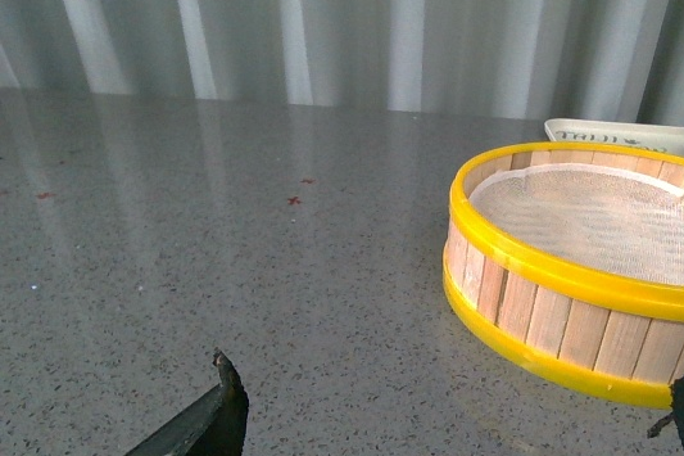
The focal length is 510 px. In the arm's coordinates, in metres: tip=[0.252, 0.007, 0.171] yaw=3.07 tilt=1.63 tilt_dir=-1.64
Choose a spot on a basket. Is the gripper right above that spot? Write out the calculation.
Basket: at (611, 335)
Where the gripper would land: below the picture
Offset right in the picture ≈ 0.085 m
Offset up in the picture ≈ 0.118 m
Picture right, in the arm's axes = (cos(yaw), sin(yaw)) = (cos(3.07), sin(3.07)) = (-0.997, 0.072)
Picture up, in the arm's axes = (-sin(yaw), cos(yaw)) = (-0.072, -0.997)
Move = offset right × picture right + offset up × picture up = 0.085 × (-0.997, 0.072) + 0.118 × (-0.072, -0.997) = (-0.093, -0.112) m
Goal = tip + move = (0.252, 0.007) + (-0.093, -0.112) = (0.159, -0.105) m
Distance to move = √((-0.093)² + (-0.112)²) = 0.146 m
Lined up (within 0.02 m)? 0.146 ≥ 0.02, so no
